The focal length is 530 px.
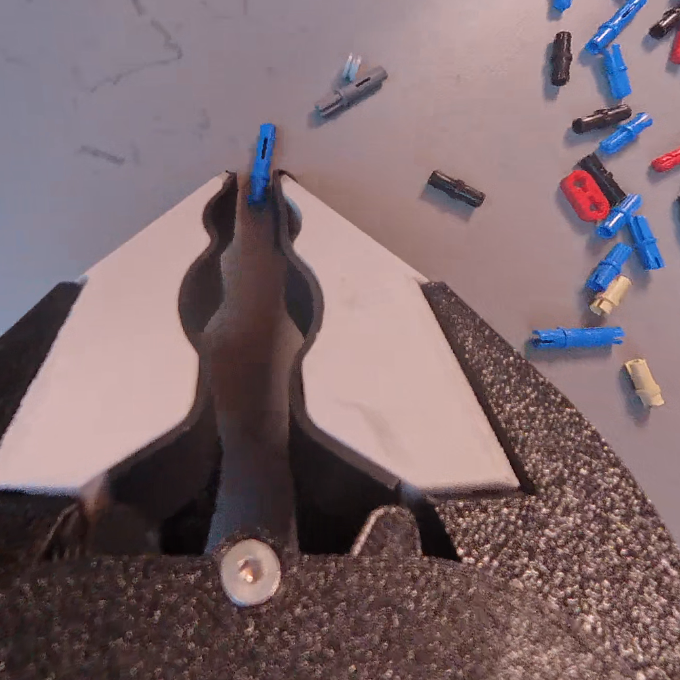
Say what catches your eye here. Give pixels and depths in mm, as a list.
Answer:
- lone black pin [455,188]: 151 mm
- small blue connector pin [262,162]: 142 mm

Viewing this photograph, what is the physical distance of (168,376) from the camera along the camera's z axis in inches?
3.06

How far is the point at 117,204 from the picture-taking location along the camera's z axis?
0.139 m

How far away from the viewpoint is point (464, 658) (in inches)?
2.17

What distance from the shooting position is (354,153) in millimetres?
151

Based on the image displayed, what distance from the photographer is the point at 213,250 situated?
0.332ft

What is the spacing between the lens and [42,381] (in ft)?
0.243

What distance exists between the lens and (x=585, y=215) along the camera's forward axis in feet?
0.524
